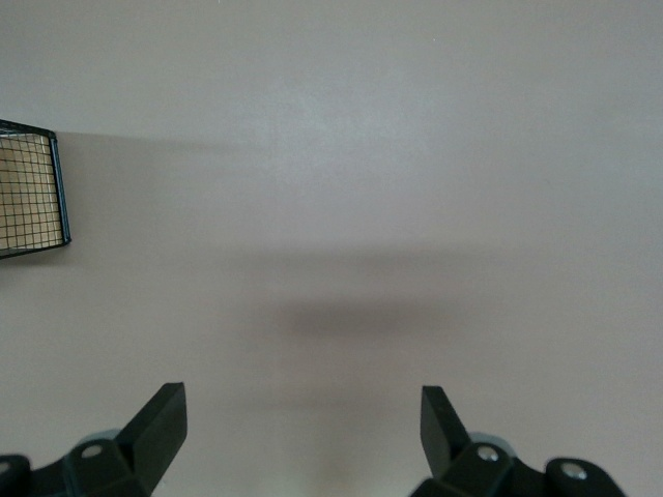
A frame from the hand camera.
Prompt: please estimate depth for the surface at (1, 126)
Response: 465 mm

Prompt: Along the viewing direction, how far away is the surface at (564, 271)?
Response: 568 mm

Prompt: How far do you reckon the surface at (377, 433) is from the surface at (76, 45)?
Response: 694 mm

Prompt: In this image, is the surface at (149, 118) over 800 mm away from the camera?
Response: nope

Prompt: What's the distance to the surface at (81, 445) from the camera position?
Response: 115 mm

